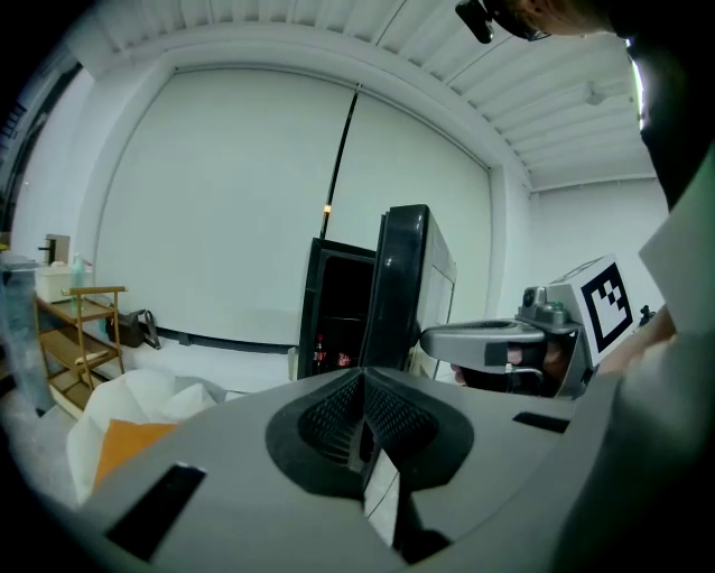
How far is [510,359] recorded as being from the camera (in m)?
0.103

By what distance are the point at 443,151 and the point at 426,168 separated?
37.7cm

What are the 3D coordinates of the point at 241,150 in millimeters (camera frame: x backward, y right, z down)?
(-734, -696, -814)

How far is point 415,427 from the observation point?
61 mm

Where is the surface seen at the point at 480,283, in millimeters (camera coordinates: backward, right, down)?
(-1524, 1266, -35)

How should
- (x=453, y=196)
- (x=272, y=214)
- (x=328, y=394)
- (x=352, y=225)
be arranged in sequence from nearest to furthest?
(x=328, y=394) → (x=272, y=214) → (x=352, y=225) → (x=453, y=196)

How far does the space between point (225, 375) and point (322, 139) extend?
1.552 m

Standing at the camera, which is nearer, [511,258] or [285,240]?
[285,240]

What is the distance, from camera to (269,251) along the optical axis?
0.889m

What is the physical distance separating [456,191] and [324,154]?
1.221 meters

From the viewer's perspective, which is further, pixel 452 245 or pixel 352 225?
pixel 452 245

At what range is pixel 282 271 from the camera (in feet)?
3.048

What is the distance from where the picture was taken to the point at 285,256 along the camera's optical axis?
92.5 centimetres

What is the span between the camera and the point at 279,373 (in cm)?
87.3

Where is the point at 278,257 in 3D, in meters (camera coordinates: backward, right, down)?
(-0.912, -0.452, -0.167)

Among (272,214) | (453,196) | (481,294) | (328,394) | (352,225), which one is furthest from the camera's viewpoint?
(481,294)

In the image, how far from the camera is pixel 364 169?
3.415 feet

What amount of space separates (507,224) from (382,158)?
147.2cm

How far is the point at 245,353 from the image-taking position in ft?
3.050

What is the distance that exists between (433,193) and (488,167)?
1.198m

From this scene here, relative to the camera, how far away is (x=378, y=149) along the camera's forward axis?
105.5 centimetres

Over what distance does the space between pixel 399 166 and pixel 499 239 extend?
1318 millimetres
